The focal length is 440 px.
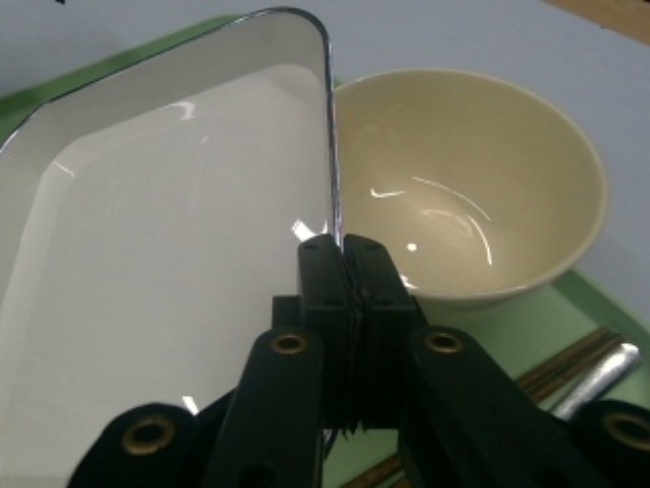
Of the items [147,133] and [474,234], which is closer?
[147,133]

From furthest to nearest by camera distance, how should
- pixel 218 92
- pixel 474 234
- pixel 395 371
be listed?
pixel 474 234 > pixel 218 92 > pixel 395 371

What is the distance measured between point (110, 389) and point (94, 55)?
313mm

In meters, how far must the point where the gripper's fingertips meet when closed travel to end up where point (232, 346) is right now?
0.044

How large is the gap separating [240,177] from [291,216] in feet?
0.100

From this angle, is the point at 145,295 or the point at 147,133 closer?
the point at 145,295

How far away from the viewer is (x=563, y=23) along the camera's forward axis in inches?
13.66

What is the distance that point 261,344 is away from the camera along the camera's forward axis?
0.070 metres

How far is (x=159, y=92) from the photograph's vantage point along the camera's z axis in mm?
198

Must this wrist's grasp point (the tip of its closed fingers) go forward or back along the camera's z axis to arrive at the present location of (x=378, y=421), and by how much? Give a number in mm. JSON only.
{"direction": "back", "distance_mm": 34}

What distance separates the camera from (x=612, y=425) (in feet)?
0.185

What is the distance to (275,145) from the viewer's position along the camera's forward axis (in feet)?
0.572

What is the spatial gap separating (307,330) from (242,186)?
0.105m

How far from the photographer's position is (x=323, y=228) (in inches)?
5.77

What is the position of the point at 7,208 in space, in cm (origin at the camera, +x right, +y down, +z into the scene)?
(-14.2, -1.6, 18.8)

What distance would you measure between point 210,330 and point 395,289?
0.079 metres

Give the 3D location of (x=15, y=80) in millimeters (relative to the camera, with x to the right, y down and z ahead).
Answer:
(-242, -128, 329)

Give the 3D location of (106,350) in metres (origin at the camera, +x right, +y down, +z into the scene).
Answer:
(-0.078, 0.038, 0.153)

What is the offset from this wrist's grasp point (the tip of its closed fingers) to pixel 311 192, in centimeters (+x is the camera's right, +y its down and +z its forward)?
(-0.7, -2.5, 4.7)

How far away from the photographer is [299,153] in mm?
169

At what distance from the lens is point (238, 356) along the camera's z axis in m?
0.130

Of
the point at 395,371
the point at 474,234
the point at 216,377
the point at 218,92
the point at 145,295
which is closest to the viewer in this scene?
the point at 395,371

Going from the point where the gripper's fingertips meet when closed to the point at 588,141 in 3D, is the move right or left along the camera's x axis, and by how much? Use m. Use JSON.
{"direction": "right", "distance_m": 0.098}

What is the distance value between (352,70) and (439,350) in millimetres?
291

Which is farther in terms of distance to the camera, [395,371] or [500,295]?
[500,295]

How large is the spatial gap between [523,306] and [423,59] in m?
0.204

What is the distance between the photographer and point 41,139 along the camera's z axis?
0.201m
